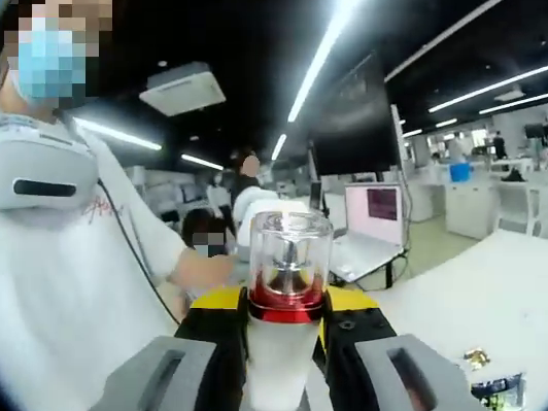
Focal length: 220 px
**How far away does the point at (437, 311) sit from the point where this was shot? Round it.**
It's roughly 0.5 m from the lens.

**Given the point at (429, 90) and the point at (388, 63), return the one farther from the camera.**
The point at (429, 90) is more distant.

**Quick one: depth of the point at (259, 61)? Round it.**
The point at (259, 61) sits about 2.3 m away.

